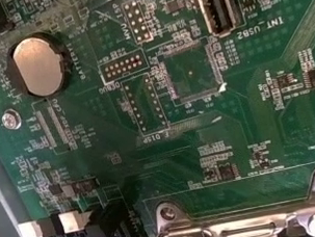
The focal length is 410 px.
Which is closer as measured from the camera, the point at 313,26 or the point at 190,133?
the point at 313,26

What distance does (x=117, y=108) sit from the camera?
0.144 meters

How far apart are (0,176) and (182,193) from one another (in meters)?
0.077

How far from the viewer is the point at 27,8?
142mm

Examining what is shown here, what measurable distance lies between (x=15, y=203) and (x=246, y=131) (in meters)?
0.101

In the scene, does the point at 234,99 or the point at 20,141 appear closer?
the point at 234,99

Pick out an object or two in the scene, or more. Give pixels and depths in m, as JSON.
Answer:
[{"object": "green motherboard", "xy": [216, 81], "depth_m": 0.131}, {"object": "coin battery", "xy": [41, 64], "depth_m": 0.141}]

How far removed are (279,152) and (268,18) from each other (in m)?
0.041

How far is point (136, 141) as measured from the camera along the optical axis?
0.479 ft

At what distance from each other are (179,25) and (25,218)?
0.105 m

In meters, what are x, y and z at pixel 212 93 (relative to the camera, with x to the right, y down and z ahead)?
(0.017, -0.008, 0.133)

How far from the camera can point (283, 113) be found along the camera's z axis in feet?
0.421

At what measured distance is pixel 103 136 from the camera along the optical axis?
0.491 feet

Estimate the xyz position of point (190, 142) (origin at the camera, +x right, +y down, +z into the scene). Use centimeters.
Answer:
(1.1, 0.9, 14.0)

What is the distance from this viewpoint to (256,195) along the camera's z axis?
13.9 cm

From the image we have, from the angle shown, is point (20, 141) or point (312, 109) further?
point (20, 141)

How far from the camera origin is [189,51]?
0.131 m

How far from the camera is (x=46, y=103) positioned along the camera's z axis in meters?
0.152
